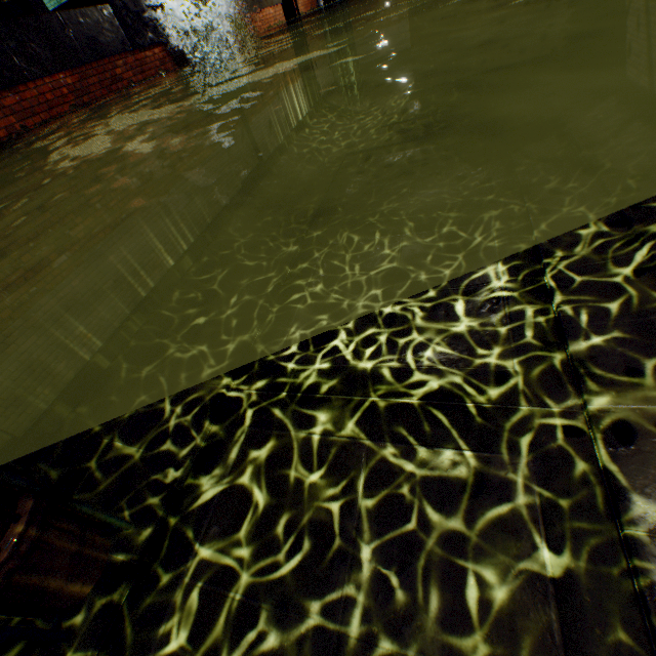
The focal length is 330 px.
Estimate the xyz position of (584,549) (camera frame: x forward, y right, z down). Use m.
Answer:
(2.99, 2.34, 2.02)

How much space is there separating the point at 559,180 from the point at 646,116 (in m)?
1.85

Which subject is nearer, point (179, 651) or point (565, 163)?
point (179, 651)

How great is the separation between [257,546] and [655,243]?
677cm

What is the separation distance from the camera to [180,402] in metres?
5.51

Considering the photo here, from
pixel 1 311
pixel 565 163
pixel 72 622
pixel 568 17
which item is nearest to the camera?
pixel 72 622

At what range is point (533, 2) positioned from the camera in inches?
385

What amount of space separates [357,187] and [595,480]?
9.26m

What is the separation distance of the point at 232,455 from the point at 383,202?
24.6 ft

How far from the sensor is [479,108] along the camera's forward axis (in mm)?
10867

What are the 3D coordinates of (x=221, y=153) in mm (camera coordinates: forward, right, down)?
(9203, -2977, -4904)

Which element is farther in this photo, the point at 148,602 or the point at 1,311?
the point at 1,311

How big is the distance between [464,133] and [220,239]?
8.30 meters

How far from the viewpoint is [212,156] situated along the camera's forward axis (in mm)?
8844

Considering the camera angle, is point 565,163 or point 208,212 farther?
point 208,212

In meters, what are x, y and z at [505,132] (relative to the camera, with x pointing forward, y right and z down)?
(9.34, 5.06, -5.56)

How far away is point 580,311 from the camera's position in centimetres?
459

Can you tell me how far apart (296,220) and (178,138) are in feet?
11.0

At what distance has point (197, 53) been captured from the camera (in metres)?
8.66

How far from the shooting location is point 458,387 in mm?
4438

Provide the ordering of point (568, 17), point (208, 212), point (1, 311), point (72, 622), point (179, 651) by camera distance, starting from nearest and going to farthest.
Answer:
point (179, 651) → point (72, 622) → point (1, 311) → point (208, 212) → point (568, 17)

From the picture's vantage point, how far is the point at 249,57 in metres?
10.6

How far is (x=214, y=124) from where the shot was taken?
30.3 feet
